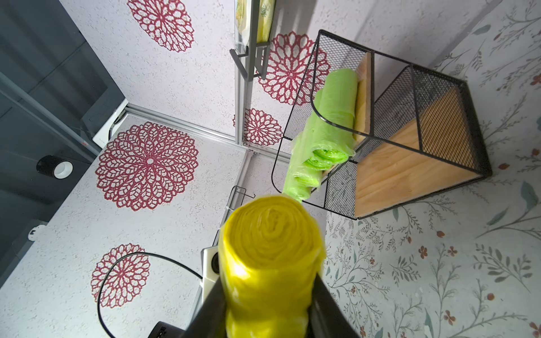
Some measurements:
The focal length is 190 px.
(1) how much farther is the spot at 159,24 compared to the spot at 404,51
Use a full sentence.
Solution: The spot at 159,24 is farther from the camera than the spot at 404,51 by 3.3 in.
